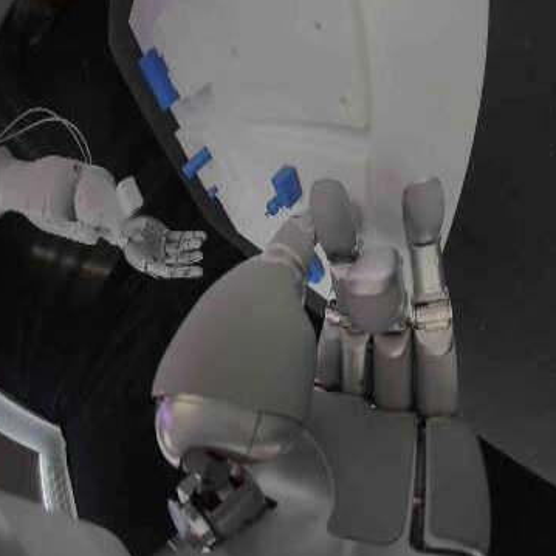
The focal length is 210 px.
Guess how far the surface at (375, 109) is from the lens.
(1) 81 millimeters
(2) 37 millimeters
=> (1) 81 millimeters
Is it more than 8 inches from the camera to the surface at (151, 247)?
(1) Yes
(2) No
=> (1) Yes
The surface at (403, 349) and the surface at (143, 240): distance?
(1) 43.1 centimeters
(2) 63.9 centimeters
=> (1) 43.1 centimeters
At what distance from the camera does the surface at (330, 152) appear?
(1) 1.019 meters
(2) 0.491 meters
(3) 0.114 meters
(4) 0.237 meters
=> (3) 0.114 meters
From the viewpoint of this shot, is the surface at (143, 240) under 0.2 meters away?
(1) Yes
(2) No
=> (2) No
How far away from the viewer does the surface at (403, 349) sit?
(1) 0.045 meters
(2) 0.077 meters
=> (2) 0.077 meters
